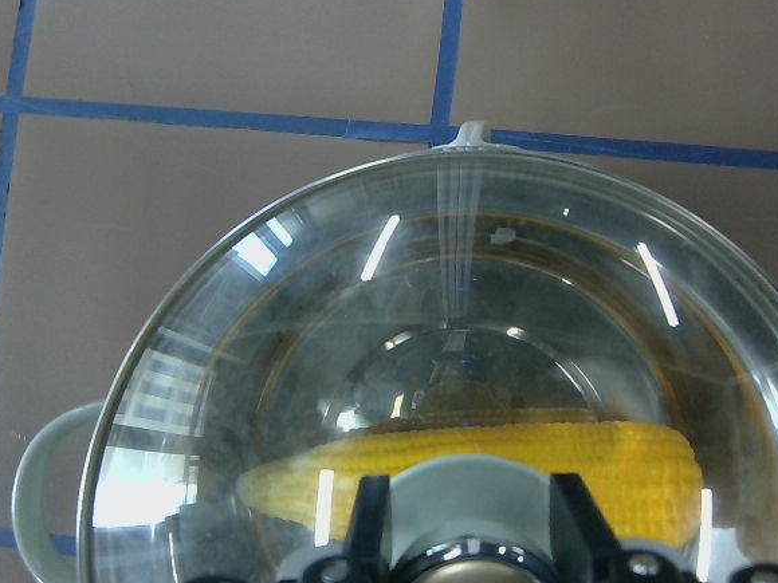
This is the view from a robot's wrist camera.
Relative to where the jaws point in the wrist view, the lid at x=471, y=296 is 0.04 metres up.
From the end effector fingertips to the corn at x=639, y=469 it is 0.09 metres.
Relative to the jaws, the side-to-side position of the lid at x=471, y=296 is 0.01 metres to the right.
The forward distance from the fingertips along the tool axis to the lid at x=471, y=296 is 0.12 metres.
